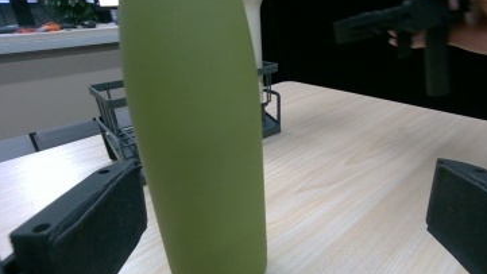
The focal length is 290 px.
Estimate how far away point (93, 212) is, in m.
0.067
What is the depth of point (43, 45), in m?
1.263
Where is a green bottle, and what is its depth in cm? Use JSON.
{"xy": [186, 47], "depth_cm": 12.4}
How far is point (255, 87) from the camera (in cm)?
15.3
